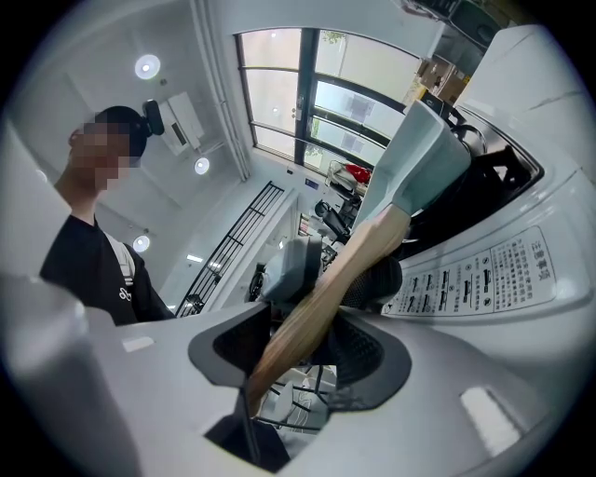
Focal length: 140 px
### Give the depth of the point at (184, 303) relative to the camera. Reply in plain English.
Depth: 4.03 metres.

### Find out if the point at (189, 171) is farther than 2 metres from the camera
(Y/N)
Y

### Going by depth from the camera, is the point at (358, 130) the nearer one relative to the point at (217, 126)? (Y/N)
Y

